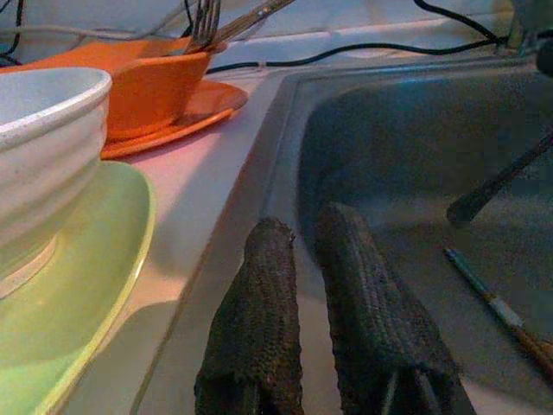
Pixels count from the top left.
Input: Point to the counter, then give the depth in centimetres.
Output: [215, 172], 23.3cm
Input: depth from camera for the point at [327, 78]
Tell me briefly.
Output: About 37.6cm from the camera.
